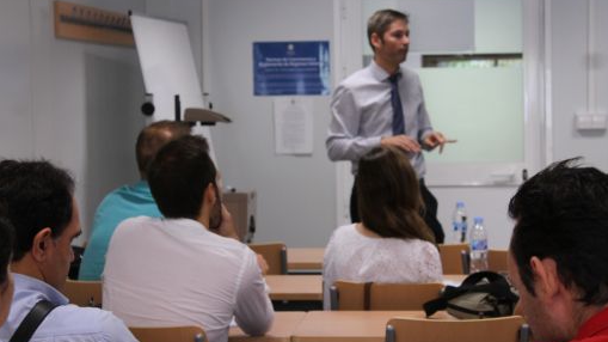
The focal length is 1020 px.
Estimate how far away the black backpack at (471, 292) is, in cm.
357.0
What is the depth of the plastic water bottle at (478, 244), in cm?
531.8
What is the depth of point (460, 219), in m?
7.047
